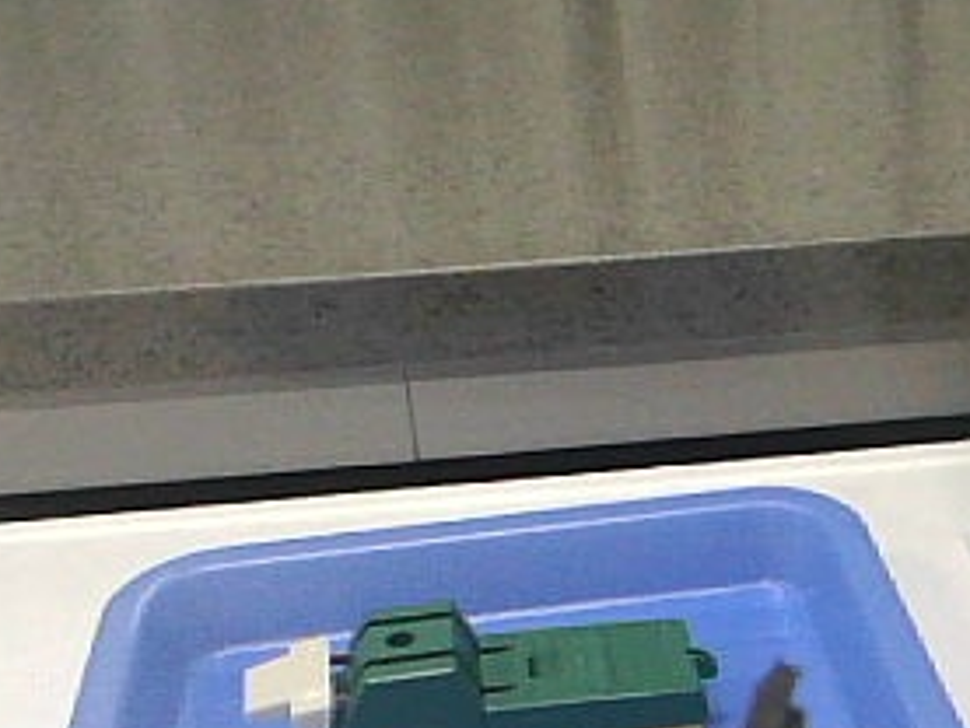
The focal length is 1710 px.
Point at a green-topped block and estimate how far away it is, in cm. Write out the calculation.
Position in the image: (435, 712)
Edge pixels: (294, 721), (714, 663)
Size in the image = sqrt((714 - 294)^2 + (721 - 663)^2) = 424 px
True size ≈ 13.1 cm
Distance from the camera = focal length * true size / size in the image = 1710 * 13.1 / 424 = 52.8 cm
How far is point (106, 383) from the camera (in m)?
0.683
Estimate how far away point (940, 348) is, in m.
0.716
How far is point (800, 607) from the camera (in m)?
0.618
